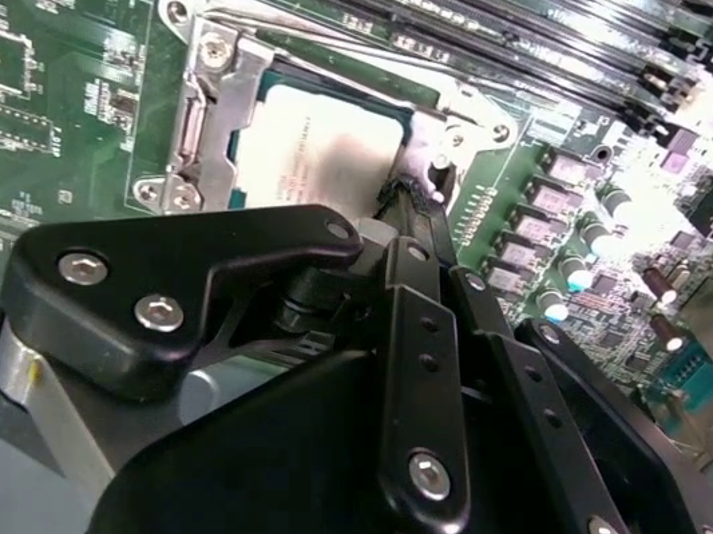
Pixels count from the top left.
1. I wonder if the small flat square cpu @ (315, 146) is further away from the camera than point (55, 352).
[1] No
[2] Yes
2
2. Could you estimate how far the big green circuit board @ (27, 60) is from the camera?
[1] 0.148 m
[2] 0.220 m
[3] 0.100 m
1
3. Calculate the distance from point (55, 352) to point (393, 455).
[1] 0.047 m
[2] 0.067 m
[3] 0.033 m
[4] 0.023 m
1
